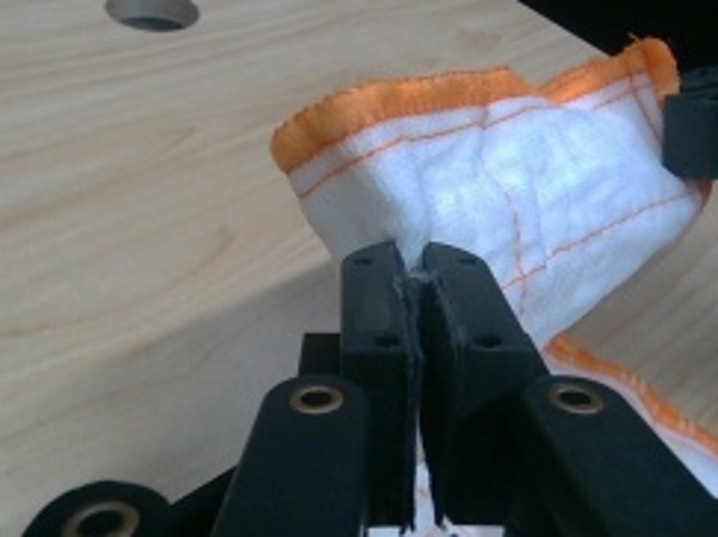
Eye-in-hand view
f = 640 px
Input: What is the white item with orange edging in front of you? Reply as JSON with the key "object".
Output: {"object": "cloth"}
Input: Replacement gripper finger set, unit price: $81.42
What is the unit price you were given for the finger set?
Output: $81.42
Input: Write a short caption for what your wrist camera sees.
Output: Black gripper holding a cloth
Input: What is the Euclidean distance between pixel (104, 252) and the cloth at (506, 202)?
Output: about 15.6 cm
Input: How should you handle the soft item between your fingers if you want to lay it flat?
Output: Keep a firm grip, pull it gently taut to smooth out the folds, then lower it slowly onto the surface.
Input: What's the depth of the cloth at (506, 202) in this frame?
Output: about 13.0 cm
